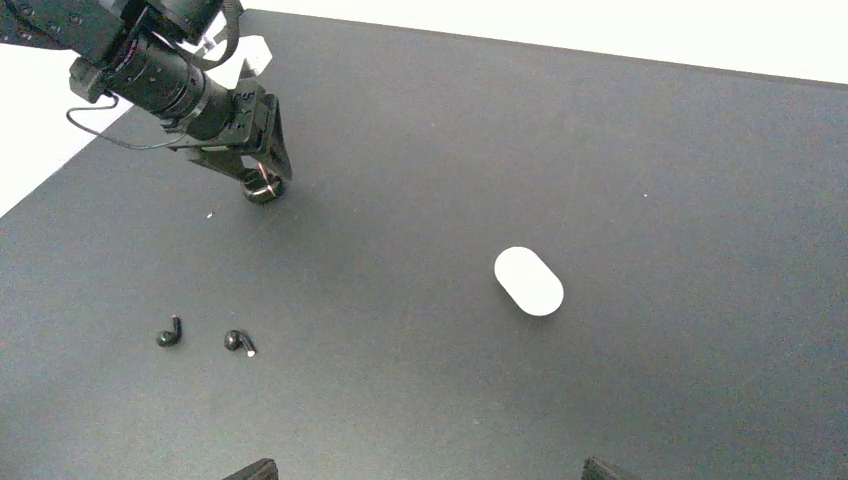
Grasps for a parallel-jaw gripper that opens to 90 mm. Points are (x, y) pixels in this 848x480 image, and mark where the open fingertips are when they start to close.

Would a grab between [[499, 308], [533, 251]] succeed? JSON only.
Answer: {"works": true}

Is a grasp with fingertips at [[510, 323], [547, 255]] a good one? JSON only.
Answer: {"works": true}

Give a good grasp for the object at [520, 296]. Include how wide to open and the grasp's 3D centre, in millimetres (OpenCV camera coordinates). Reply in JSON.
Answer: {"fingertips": [[499, 303], [554, 269]], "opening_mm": 60, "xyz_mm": [94, 39, 378]}

